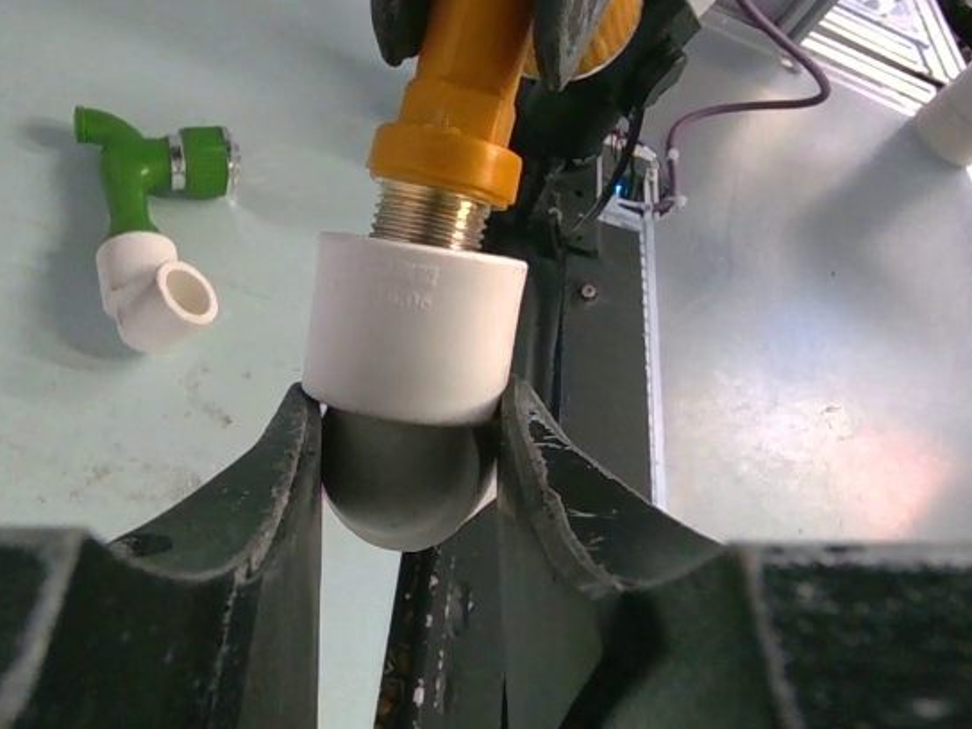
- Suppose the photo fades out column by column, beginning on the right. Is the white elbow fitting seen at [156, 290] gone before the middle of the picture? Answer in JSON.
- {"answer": "no"}
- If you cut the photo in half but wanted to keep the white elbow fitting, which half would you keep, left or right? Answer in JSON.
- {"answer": "left"}
